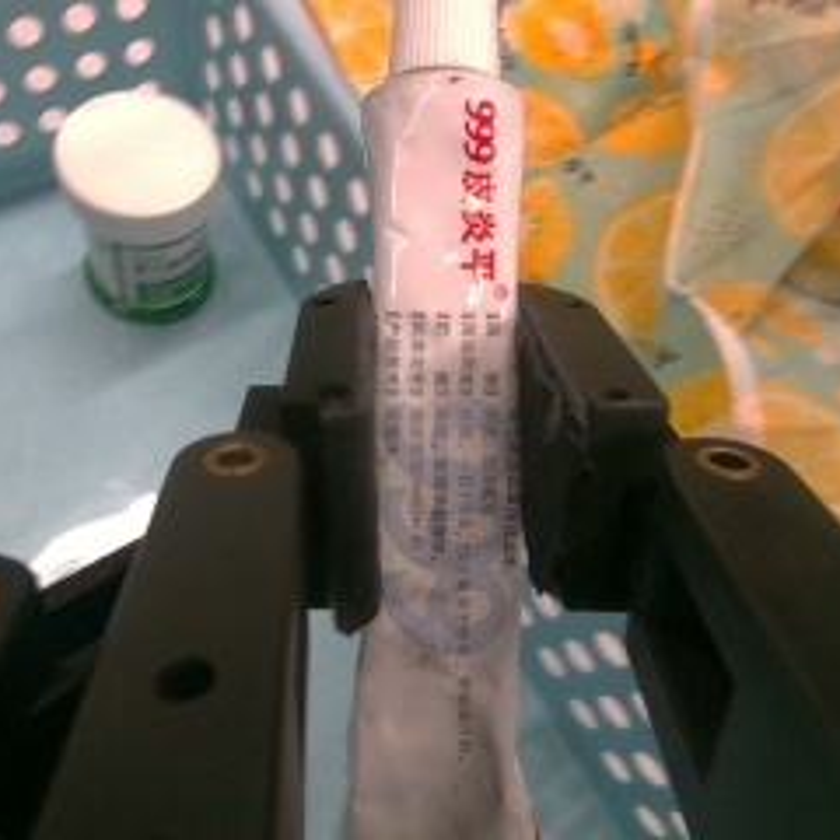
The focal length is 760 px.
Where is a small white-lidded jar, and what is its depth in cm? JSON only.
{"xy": [138, 155], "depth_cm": 19.1}
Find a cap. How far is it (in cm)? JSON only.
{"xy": [442, 47], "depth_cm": 9.2}
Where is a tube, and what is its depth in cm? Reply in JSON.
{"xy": [435, 782], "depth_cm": 9.4}
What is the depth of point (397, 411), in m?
0.10
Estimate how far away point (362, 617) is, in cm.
9.3
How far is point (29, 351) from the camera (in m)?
0.22
